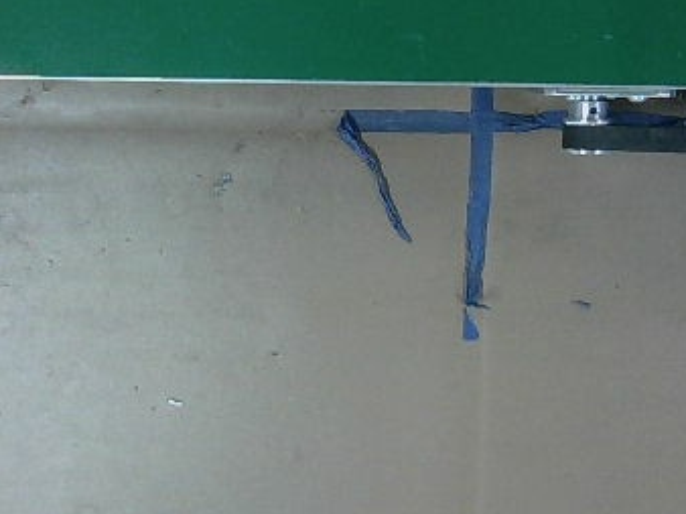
Operator: checking depth order, point (465, 289) or point (449, 68) nearer the camera? Reply in plain English.
Robot: Going with point (449, 68).
Operator: Need the farther of point (372, 405) and point (595, 82) from the camera. Reply in plain English.
Robot: My answer is point (372, 405).
Operator: Quick check: how far is point (595, 82) from point (465, 289)? [mm] Reply in plain English.
Robot: 126 mm or so.
Operator: Can you tell how far point (248, 114) is from the camera? [mm] Reply in plain English.
Robot: That's 427 mm.
Operator: In this picture, how far from the camera is point (504, 271)? [mm] Reply in plain English.
Robot: I'd say 436 mm.
Operator: What distance is there between point (352, 80) and point (504, 271)? [mm] Reply in plain English.
Robot: Just about 132 mm.
